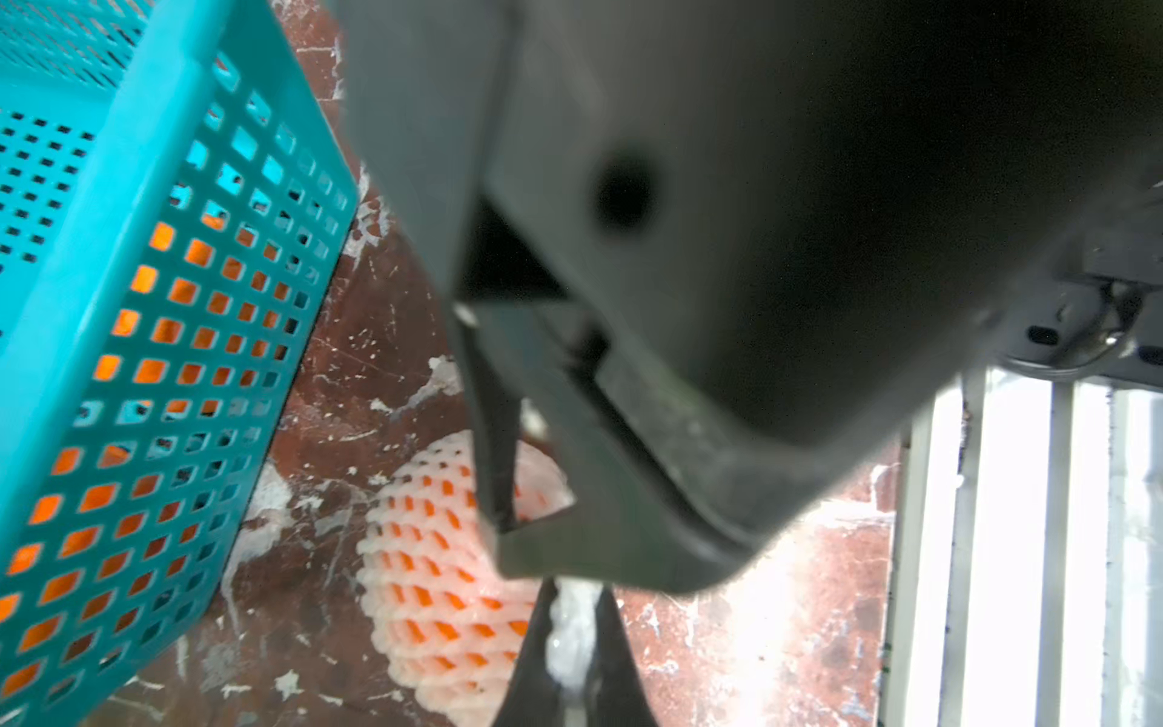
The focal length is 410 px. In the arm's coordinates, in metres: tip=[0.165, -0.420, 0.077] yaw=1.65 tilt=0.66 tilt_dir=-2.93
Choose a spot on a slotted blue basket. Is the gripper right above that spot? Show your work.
Slotted blue basket: at (179, 334)
Where the gripper would land: (596, 532)
Offset right in the picture: about -0.112 m
Offset up in the picture: about 0.061 m
Picture right, in the arm's axes = (cos(yaw), sin(yaw)) = (cos(1.65), sin(1.65)) = (-0.079, 0.997)
Picture up, in the arm's axes = (-sin(yaw), cos(yaw)) = (-0.997, -0.079)
Move = offset right * picture right + offset up * picture up = -0.112 * (-0.079, 0.997) + 0.061 * (-0.997, -0.079) = (-0.052, -0.116) m
Target = tip + move = (0.165, -0.420) + (-0.052, -0.116) = (0.113, -0.536) m
Distance to move = sqrt((-0.052)^2 + (-0.116)^2) = 0.127 m
Lined up (within 0.02 m)? 0.127 >= 0.02, so no
